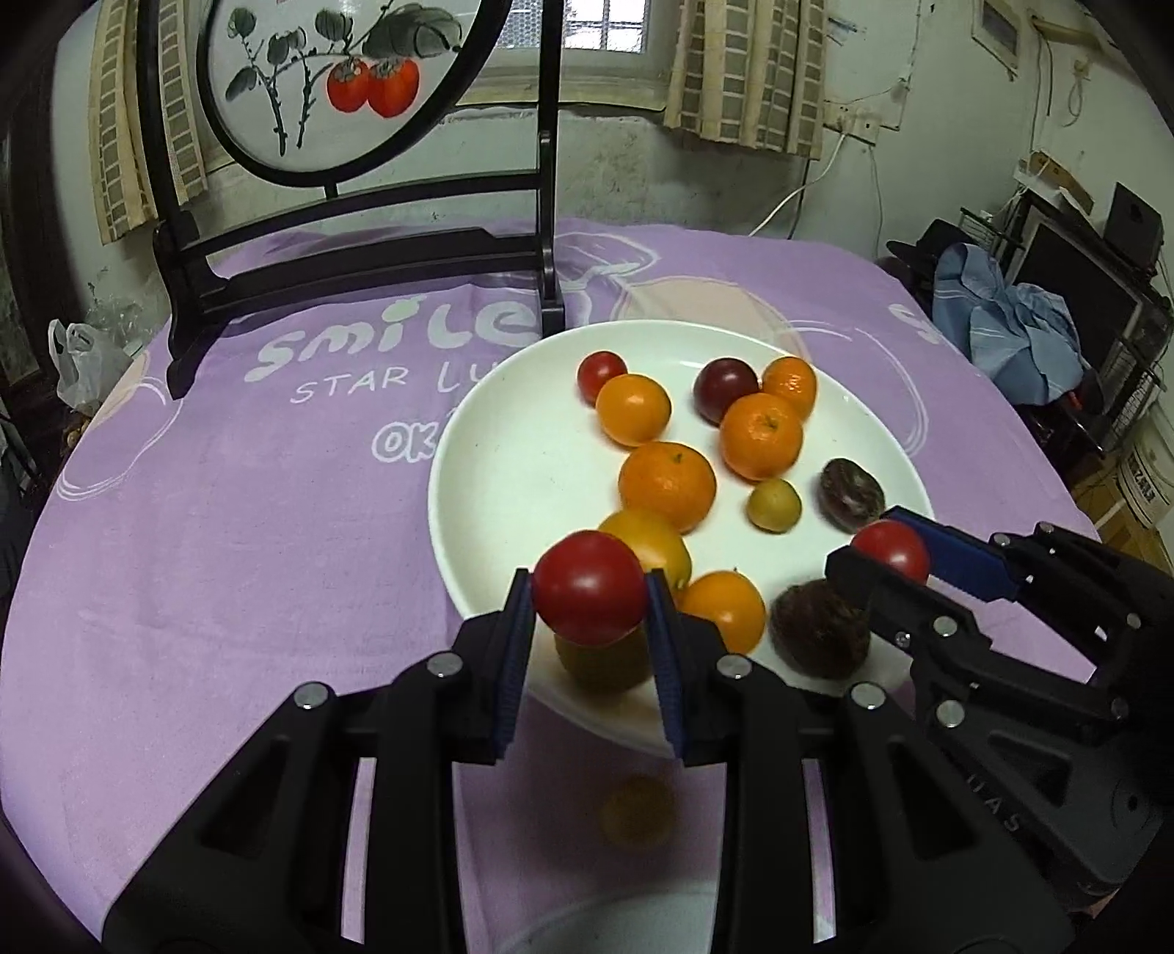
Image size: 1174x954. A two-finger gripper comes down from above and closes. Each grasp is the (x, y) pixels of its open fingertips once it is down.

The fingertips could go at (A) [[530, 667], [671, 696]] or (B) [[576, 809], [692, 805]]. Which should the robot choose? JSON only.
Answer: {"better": "B", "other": "misses"}

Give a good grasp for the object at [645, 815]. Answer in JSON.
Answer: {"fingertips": [[569, 810], [699, 804]]}

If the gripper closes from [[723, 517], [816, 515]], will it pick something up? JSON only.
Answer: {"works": true}

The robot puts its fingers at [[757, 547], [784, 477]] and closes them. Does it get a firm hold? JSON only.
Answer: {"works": false, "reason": "blocked"}

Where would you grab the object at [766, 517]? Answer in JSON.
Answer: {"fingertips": [[725, 521], [810, 503]]}

